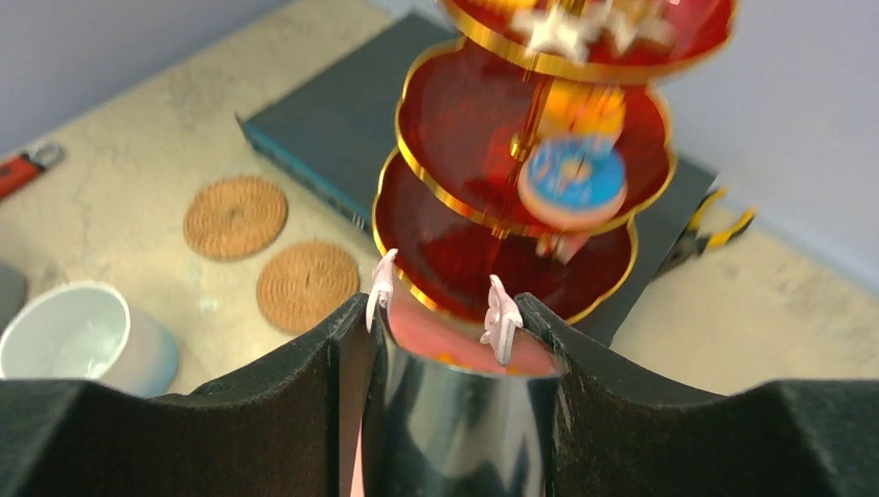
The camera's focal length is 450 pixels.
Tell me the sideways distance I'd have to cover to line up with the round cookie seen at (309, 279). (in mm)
135 millimeters to the left
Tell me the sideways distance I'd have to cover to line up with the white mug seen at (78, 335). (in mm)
296 millimeters to the left
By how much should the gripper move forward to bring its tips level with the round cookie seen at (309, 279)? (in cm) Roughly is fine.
18 centimeters
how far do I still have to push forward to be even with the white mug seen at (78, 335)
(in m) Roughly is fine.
0.09 meters
